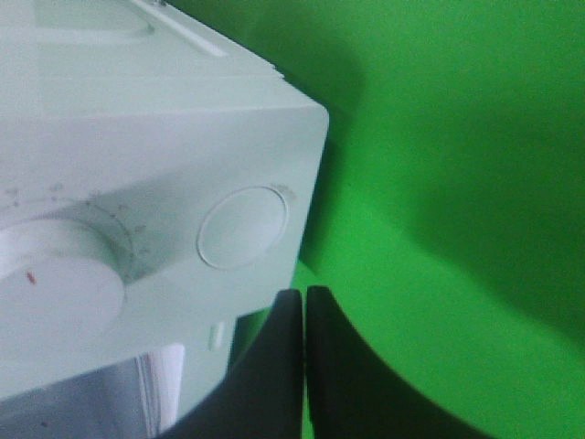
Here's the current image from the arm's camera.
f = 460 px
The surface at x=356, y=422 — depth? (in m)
Around 0.064 m.
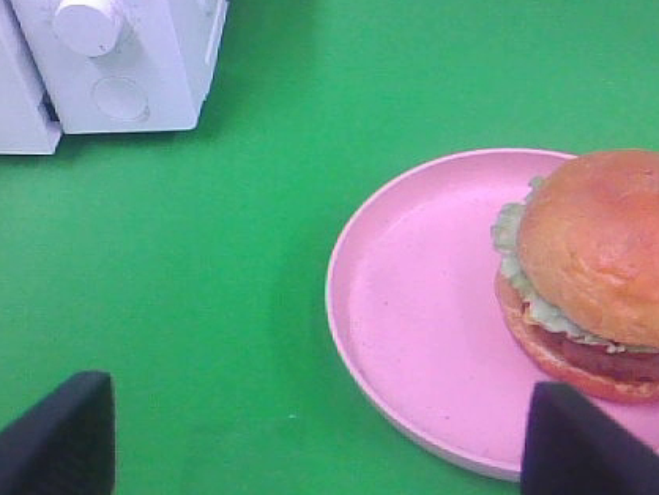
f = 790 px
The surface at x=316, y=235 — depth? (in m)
Around 0.479 m.
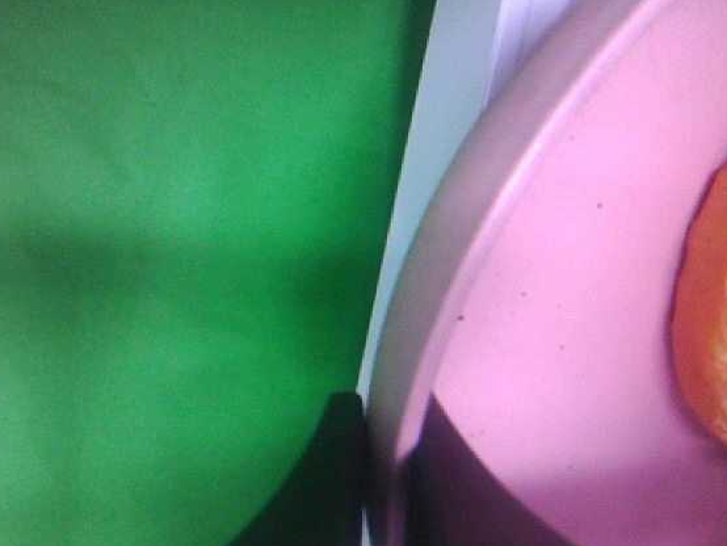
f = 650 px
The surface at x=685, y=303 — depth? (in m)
Around 0.144 m.
